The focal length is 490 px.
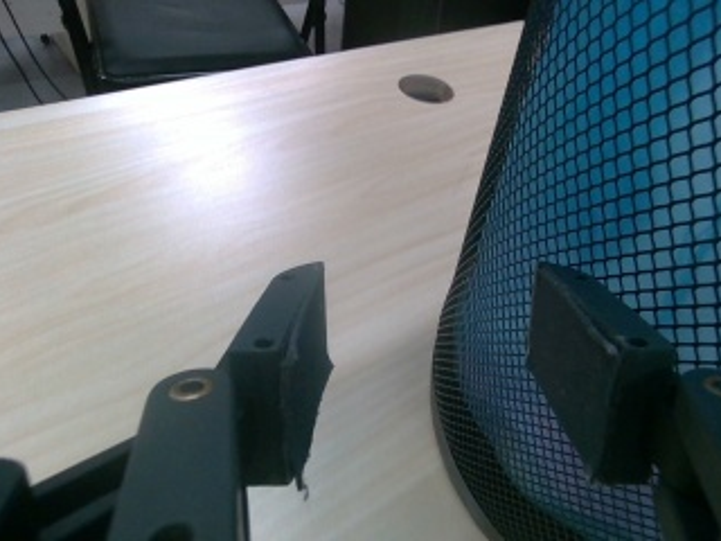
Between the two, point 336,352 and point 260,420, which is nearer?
point 260,420

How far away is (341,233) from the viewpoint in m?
0.289

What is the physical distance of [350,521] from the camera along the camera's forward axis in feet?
0.611

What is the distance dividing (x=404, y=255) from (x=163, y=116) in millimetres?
201

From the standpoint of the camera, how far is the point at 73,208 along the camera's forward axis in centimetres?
27.7

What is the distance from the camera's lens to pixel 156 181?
30.1 cm

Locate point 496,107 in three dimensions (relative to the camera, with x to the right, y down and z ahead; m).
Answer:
(0.117, -0.141, 0.416)

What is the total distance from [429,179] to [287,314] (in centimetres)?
26.6

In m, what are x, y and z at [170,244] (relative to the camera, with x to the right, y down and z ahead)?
(-0.102, -0.014, 0.268)

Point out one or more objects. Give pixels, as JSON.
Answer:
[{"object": "mesh bin", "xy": [695, 204]}]

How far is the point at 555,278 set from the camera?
9.3 cm

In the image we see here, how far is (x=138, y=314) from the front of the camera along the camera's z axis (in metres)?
0.236

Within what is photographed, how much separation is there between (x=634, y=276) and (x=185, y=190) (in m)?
0.259

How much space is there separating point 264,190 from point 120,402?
15.0cm

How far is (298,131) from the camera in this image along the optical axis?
0.354 meters

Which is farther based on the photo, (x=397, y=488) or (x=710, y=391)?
(x=397, y=488)

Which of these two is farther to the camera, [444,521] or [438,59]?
[438,59]

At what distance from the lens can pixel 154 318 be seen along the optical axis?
9.27 inches
